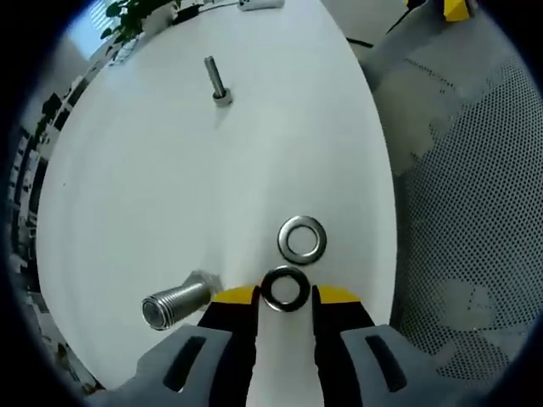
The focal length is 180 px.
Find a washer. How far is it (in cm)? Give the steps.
Position in the image: (302, 259)
Endpoints: (277, 240), (326, 240)
Apparent span = 326 - 277 = 49 px
True span ≈ 3.6 cm
Distance from the camera = focal length × true span / apparent span = 180 × 3.6 / 49 = 13.2 cm
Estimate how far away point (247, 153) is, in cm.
15.0
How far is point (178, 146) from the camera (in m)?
0.155
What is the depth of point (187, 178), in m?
0.146
